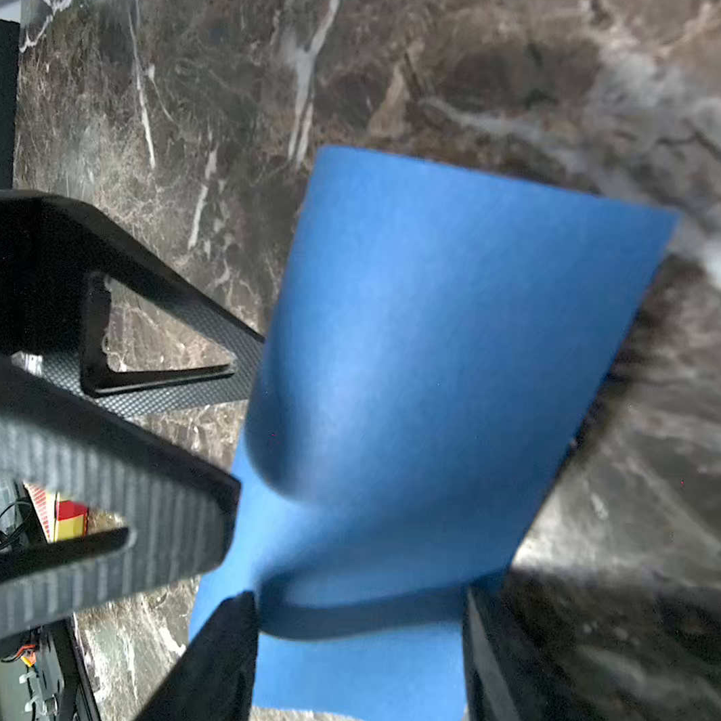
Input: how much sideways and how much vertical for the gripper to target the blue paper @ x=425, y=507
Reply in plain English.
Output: The offset is 1.3 centimetres to the right and 2.4 centimetres up.
